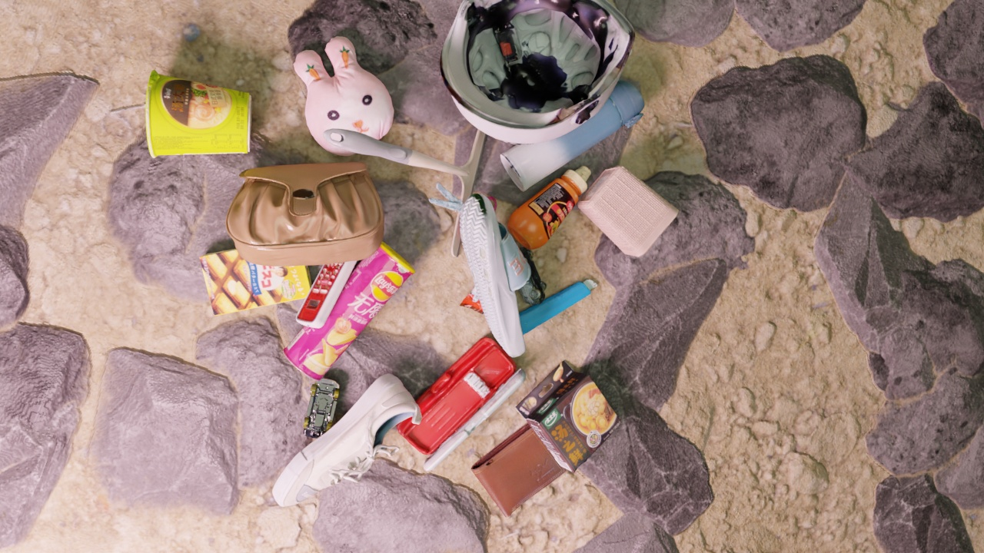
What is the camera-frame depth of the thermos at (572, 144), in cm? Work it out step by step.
Edge pixels: (508, 175), (641, 93)
Physical size across the view ≈ 22.7 cm
Apparent size = √((641 − 508)² + (175 − 93)²) = 156 px
Focal length ≈ 710 px
Distance = focal length × physical size ÷ apparent size = 710 × 22.7 ÷ 156 = 103.3 cm
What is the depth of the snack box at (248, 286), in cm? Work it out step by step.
Edge pixels: (205, 285), (306, 267)
Physical size across the view ≈ 14.6 cm
Apparent size = √((306 − 205)² + (285 − 267)²) = 103 px
Distance = focal length × physical size ÷ apparent size = 710 × 14.6 ÷ 103 = 100.6 cm
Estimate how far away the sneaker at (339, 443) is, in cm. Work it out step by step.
Edge pixels: (281, 507), (406, 389)
Physical size across the view ≈ 24.9 cm
Apparent size = √((406 − 281)² + (507 − 389)²) = 172 px
Distance = focal length × physical size ÷ apparent size = 710 × 24.9 ÷ 172 = 102.8 cm
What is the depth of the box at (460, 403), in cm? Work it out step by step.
Edge pixels: (412, 447), (508, 355)
Physical size across the view ≈ 19.5 cm
Apparent size = √((508 − 412)² + (447 − 355)²) = 133 px
Distance = focal length × physical size ÷ apparent size = 710 × 19.5 ÷ 133 = 104.1 cm
